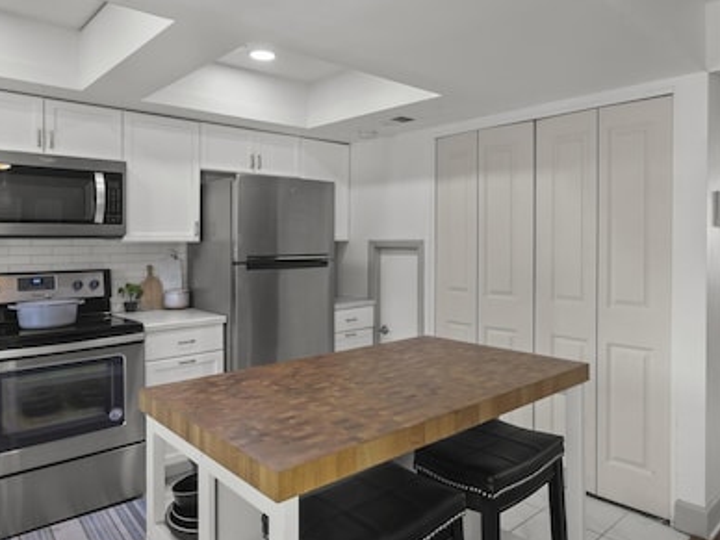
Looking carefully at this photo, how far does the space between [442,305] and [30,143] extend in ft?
8.65

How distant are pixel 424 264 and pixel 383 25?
84.5 inches

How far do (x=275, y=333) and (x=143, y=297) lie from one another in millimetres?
921

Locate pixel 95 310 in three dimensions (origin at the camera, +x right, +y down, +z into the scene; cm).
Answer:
(-164, 25, 355)

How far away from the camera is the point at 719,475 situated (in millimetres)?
2709

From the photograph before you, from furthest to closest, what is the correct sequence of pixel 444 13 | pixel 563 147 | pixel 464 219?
1. pixel 464 219
2. pixel 563 147
3. pixel 444 13

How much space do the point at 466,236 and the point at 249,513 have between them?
96.4 inches

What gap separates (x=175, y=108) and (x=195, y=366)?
155 centimetres

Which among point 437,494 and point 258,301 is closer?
point 437,494

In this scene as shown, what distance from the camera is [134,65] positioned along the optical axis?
253cm

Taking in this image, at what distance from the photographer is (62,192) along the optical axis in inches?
123

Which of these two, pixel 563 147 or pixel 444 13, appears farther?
pixel 563 147

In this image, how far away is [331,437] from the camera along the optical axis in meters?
1.30

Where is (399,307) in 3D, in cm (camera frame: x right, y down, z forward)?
(32, 28, 419)

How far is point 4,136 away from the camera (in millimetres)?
2936

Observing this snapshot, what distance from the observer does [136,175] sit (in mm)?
3380

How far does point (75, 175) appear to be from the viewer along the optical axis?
3.15 metres

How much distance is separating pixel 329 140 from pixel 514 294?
1899 mm

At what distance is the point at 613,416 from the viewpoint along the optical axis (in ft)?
9.63

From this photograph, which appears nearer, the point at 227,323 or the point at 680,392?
the point at 680,392

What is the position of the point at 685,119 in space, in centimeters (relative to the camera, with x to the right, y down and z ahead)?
(160, -74, 255)

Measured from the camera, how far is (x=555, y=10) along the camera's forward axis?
183 centimetres

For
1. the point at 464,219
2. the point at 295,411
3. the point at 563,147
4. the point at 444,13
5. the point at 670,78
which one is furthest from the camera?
the point at 464,219
